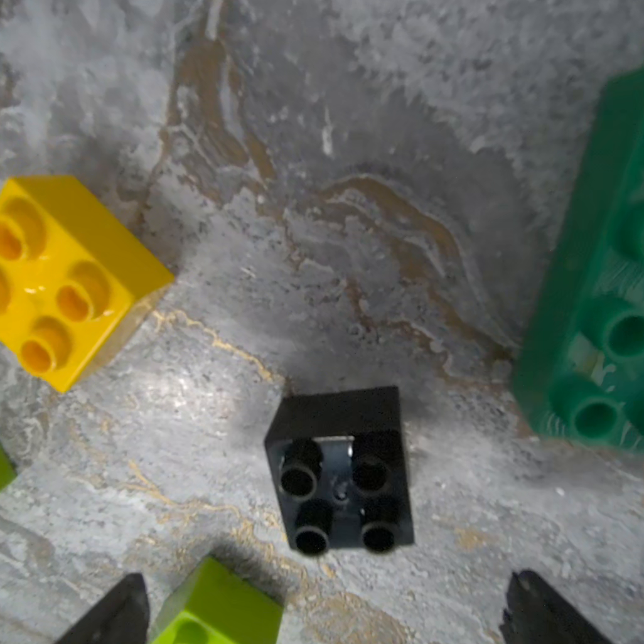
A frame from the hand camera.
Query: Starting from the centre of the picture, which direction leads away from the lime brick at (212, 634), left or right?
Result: Right.
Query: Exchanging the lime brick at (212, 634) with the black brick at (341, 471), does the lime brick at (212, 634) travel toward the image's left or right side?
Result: Right.
